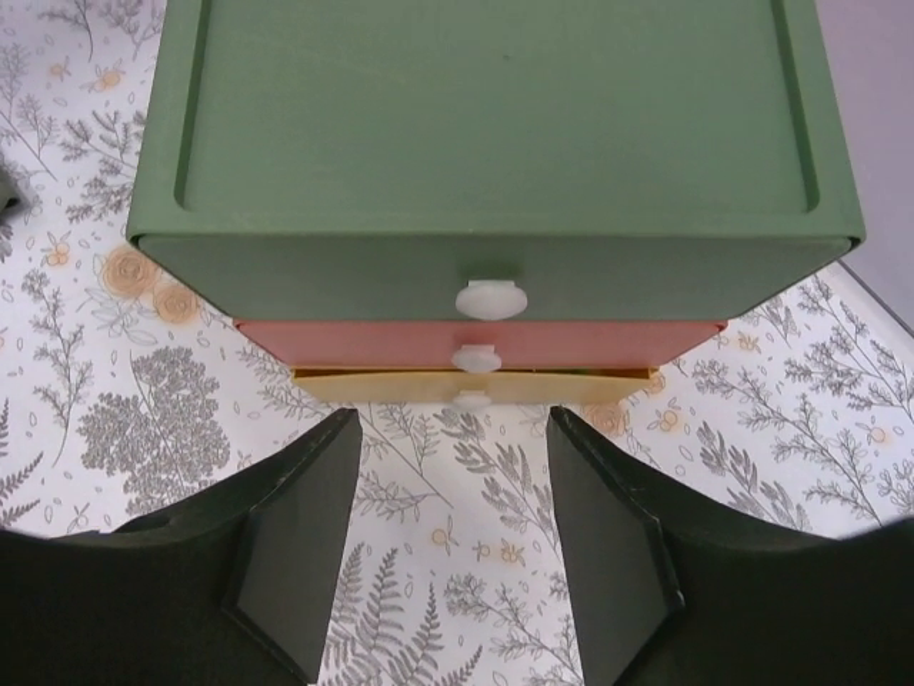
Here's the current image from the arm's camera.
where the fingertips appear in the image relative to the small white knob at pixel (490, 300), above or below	Below
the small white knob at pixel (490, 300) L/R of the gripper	Right
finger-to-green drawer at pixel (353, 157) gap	0.073 meters
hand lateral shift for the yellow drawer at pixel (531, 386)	Right: 0.041 meters
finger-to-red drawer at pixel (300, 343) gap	0.111 meters
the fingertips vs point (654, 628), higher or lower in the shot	Higher
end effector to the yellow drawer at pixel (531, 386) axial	0.098 meters
